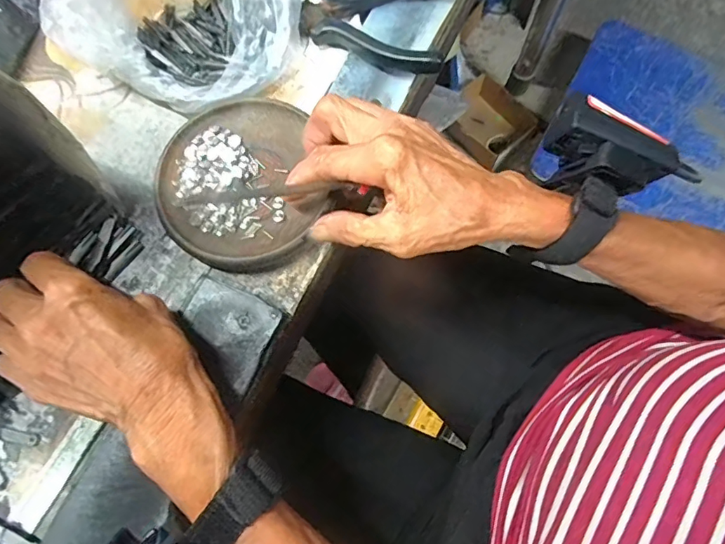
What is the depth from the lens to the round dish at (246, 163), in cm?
31.7
